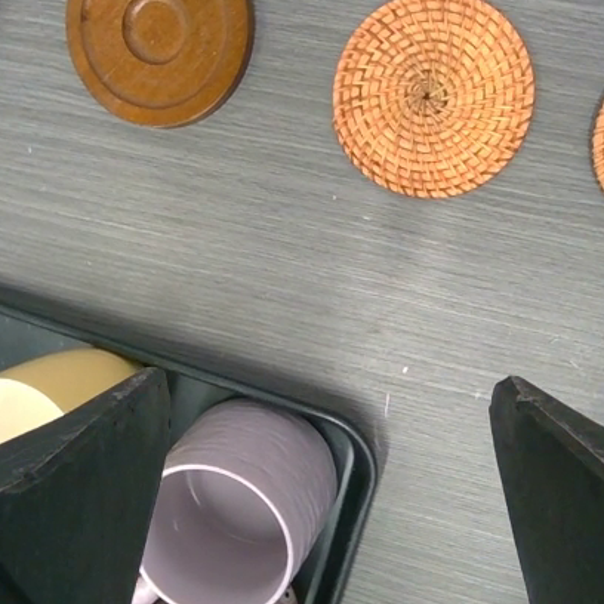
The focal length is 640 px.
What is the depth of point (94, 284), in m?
0.407
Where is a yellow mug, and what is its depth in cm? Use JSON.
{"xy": [15, 401], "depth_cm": 31.4}
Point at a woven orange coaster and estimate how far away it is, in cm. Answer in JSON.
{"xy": [434, 70], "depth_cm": 33.9}
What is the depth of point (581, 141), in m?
0.337
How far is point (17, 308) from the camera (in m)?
0.400
